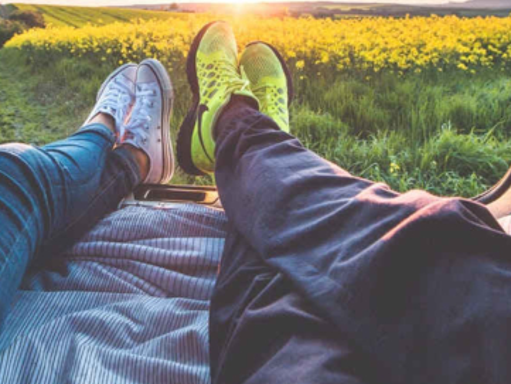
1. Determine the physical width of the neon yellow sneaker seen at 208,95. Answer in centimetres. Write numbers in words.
Twelve centimetres.
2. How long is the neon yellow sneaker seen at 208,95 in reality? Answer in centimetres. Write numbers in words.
Twenty-eight centimetres.
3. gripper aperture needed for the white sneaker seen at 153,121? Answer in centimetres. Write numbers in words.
Eight centimetres.
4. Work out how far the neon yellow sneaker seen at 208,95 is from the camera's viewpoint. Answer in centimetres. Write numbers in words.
Eighty-seven centimetres.
